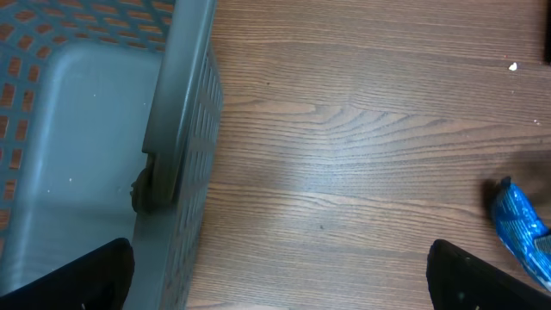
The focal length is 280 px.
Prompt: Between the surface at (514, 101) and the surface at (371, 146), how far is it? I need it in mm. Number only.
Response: 222

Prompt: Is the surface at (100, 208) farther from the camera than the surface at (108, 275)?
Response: Yes.

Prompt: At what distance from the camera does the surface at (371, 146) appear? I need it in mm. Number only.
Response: 397

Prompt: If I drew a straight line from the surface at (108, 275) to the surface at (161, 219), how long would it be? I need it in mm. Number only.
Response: 73

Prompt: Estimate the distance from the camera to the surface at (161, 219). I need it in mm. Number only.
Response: 154

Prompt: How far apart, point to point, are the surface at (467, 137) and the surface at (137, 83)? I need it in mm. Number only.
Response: 475

